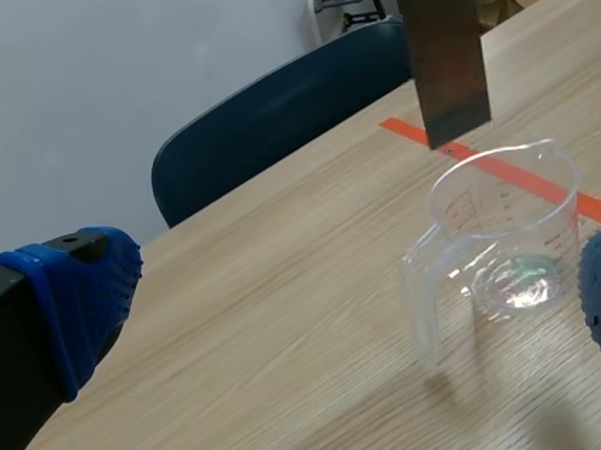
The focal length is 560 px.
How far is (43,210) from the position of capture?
2.976ft

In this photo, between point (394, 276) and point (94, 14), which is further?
point (94, 14)

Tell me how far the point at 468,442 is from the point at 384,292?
149mm

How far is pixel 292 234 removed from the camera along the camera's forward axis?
56.8cm

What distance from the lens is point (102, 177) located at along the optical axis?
1.043 meters

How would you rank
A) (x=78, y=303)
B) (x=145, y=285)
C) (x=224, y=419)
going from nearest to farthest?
(x=78, y=303), (x=224, y=419), (x=145, y=285)

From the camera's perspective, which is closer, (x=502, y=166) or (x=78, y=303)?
(x=78, y=303)

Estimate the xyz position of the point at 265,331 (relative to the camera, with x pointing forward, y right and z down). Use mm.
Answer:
(465, -29, 89)

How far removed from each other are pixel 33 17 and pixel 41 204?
36.7 centimetres

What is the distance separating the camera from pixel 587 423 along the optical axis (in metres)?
0.291

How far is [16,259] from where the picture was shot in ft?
0.285

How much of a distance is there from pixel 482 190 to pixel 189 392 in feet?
0.901

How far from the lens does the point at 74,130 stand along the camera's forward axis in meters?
1.018

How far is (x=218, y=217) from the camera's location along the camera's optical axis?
0.663 metres

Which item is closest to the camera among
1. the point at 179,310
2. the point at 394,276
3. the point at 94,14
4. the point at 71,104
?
the point at 394,276

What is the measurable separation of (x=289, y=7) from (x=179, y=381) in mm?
1767

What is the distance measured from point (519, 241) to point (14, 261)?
11.36 inches

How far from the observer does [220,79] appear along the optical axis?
1526 mm

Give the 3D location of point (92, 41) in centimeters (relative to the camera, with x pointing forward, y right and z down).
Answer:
(112.7, -41.7, -36.9)

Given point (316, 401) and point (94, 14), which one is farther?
point (94, 14)

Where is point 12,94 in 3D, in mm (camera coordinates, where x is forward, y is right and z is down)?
(918, -471, -214)

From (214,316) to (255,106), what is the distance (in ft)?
1.115

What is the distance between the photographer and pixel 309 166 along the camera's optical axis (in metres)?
0.669
